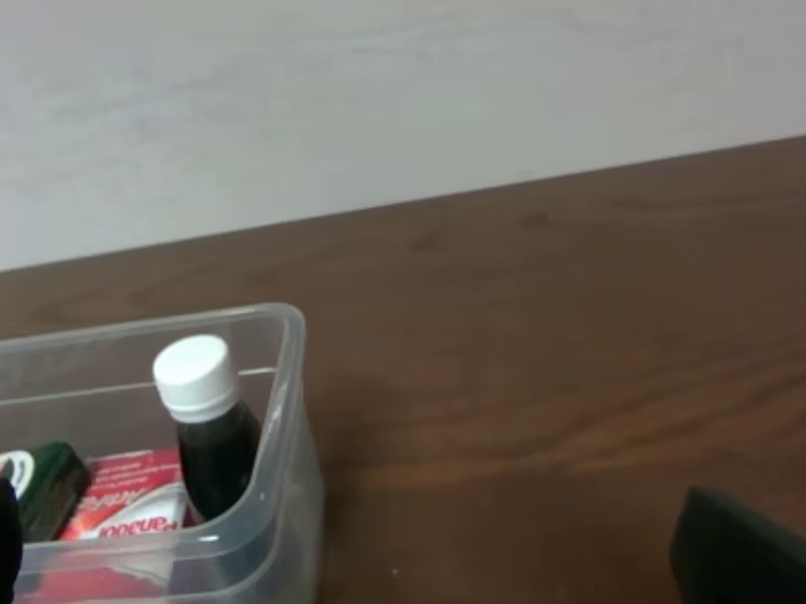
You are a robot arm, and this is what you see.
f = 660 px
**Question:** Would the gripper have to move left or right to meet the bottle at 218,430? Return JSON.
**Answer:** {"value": "left"}

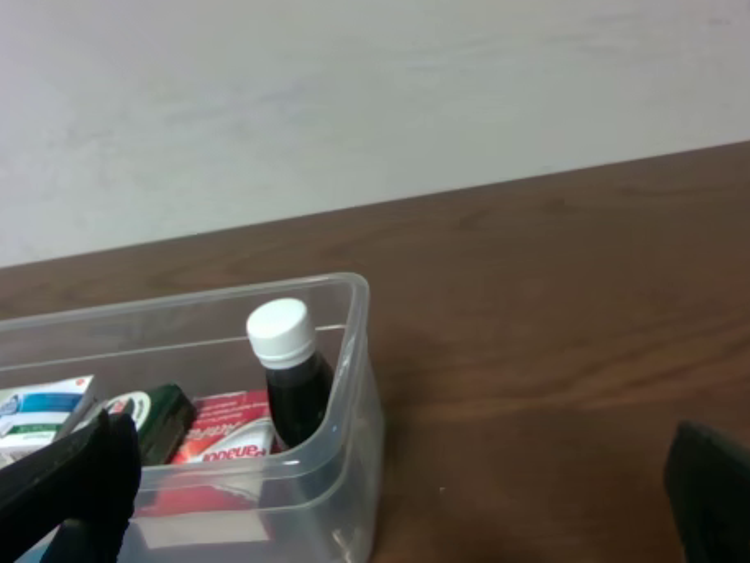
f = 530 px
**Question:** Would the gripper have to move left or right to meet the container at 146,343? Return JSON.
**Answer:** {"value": "left"}

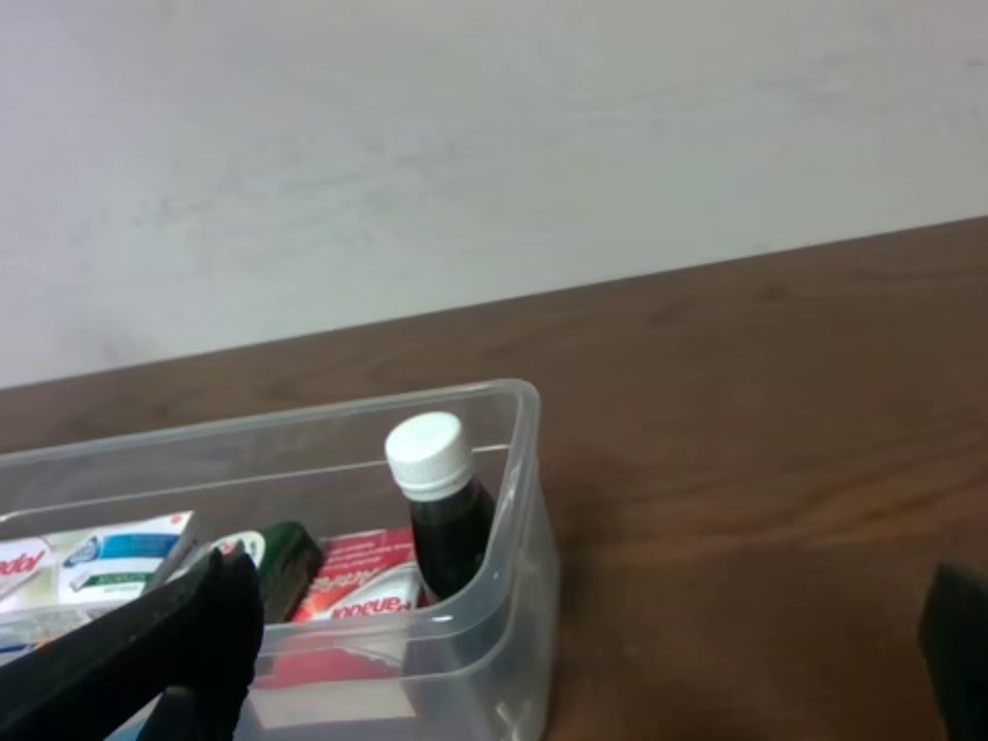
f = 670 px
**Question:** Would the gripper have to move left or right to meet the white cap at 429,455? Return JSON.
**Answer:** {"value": "left"}

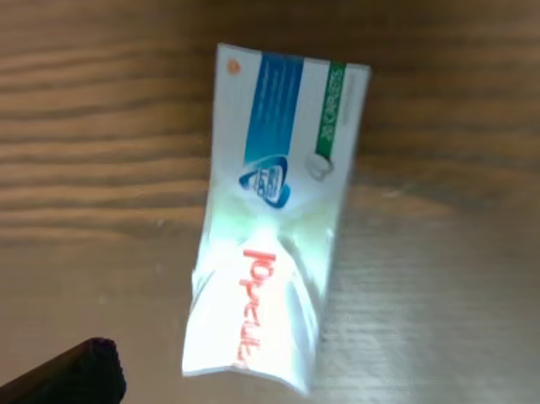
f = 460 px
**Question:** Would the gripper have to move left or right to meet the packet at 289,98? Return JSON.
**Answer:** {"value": "left"}

